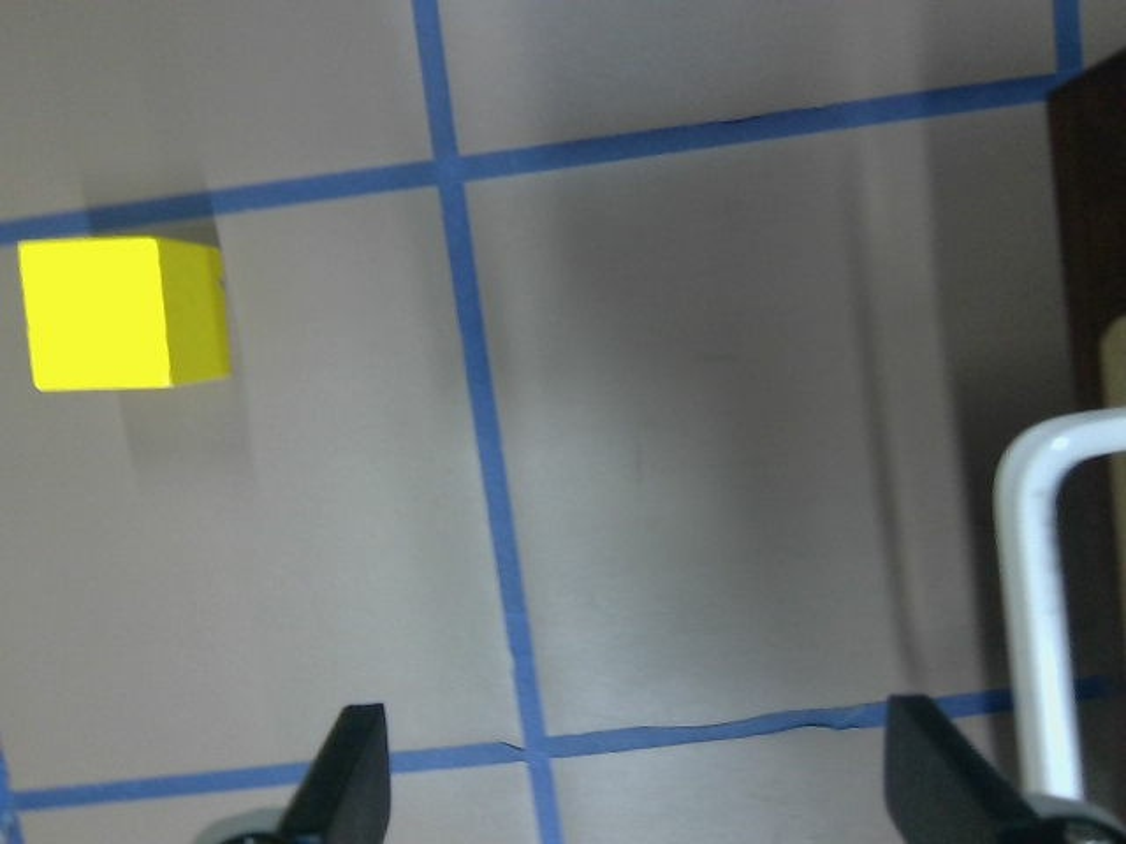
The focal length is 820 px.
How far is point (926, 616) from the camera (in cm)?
34.9
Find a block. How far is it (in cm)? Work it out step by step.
Position in the image: (127, 312)
Endpoints: (119, 239), (129, 389)
Size in the image = sqrt((129 - 119)^2 + (389 - 239)^2) = 150 px
Real size ≈ 5.2 cm
Depth = focal length * real size / size in the image = 820 * 5.2 / 150 = 28.4 cm
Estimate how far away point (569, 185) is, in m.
0.326
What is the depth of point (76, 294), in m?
0.285
